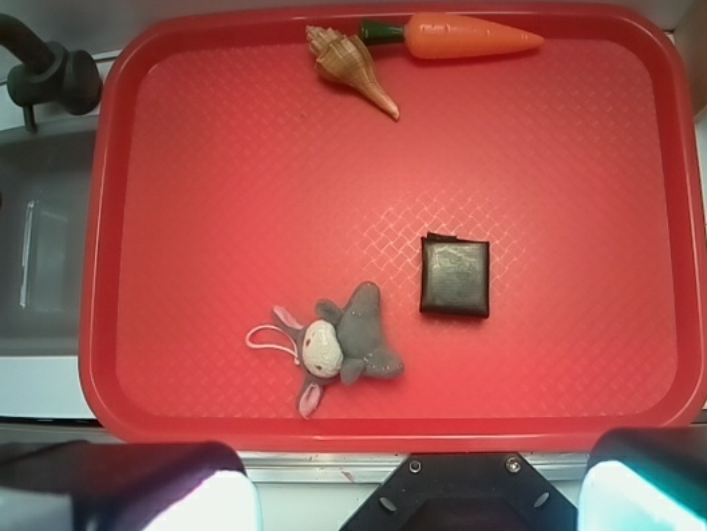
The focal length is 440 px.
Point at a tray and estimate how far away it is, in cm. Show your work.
Position in the image: (237, 185)
Edge pixels: (89, 226), (703, 226)
Span in pixels = 703 − 89 = 614 px
Physical span ≈ 41.6 cm
Distance from the camera = focal length × physical span / span in pixels = 440 × 41.6 / 614 = 29.8 cm
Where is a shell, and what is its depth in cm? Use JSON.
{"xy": [348, 63], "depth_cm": 29.0}
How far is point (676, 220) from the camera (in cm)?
28.4
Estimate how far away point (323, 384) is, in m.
0.285
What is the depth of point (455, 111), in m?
0.303
